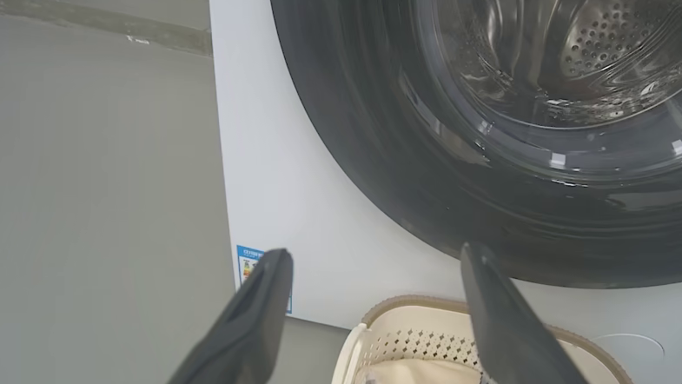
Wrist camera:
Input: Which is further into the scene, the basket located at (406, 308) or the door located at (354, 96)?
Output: The basket.
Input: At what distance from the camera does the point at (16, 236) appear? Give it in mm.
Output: 637 mm.
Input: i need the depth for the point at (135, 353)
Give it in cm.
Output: 51.8 cm.
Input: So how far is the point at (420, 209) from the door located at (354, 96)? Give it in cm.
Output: 11.1 cm.
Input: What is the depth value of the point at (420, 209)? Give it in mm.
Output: 360 mm.
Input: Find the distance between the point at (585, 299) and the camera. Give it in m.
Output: 0.426 m.
